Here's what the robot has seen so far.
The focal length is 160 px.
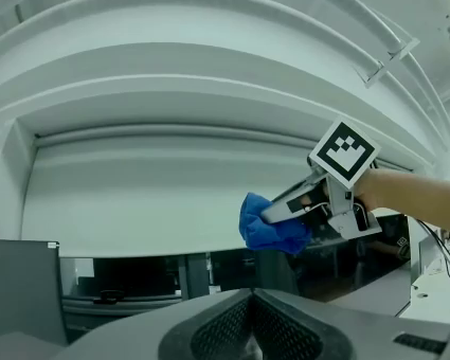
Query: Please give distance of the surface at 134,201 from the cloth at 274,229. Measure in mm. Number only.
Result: 614
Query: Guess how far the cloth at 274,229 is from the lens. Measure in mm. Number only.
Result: 243
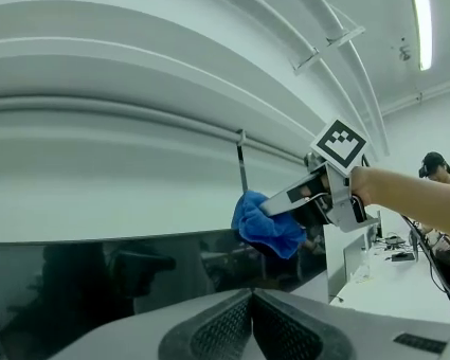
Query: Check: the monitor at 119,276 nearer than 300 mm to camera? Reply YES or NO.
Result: YES
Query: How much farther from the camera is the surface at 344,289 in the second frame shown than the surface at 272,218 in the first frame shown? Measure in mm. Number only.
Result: 427
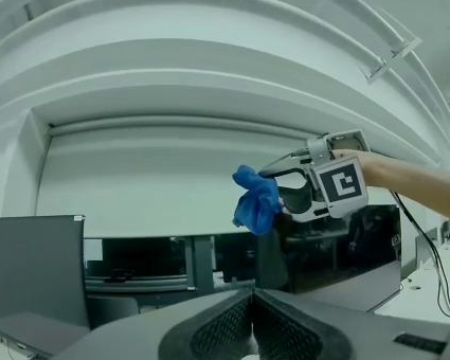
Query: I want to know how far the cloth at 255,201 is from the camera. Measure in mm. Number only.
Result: 250
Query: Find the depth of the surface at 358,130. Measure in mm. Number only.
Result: 204
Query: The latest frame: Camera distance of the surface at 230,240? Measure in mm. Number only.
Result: 725
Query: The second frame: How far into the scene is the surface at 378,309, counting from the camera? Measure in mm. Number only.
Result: 363
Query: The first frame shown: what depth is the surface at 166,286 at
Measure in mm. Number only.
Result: 613
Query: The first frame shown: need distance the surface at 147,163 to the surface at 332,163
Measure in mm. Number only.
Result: 734
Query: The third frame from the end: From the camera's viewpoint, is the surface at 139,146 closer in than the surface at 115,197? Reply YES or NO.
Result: NO
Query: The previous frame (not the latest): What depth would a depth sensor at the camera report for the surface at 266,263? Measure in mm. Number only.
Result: 239
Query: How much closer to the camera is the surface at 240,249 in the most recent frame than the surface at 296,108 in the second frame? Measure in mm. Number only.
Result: 328
